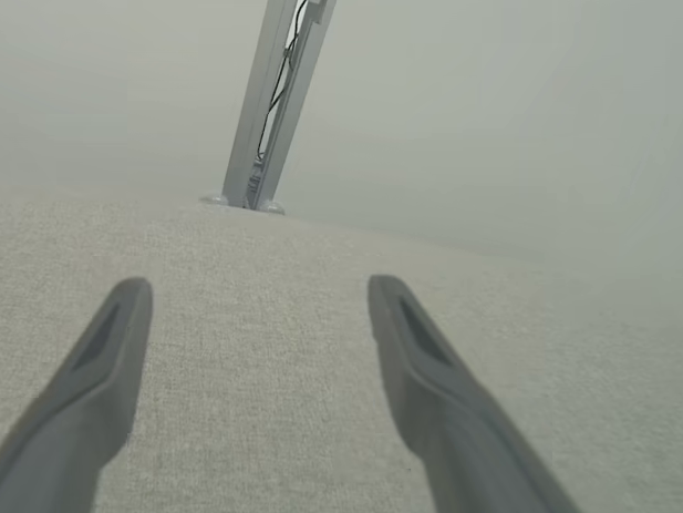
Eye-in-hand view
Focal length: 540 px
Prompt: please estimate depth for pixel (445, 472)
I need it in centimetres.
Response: That's 7.4 centimetres.

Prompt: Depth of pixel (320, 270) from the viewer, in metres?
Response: Pixel (320, 270) sits about 0.345 metres away.

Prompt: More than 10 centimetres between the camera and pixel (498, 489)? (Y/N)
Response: N

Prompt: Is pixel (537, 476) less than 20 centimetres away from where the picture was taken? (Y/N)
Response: Y

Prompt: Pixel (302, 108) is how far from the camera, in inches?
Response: It's roughly 25.1 inches from the lens.

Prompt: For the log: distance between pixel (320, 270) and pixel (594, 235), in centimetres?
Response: My estimate is 61.1 centimetres.

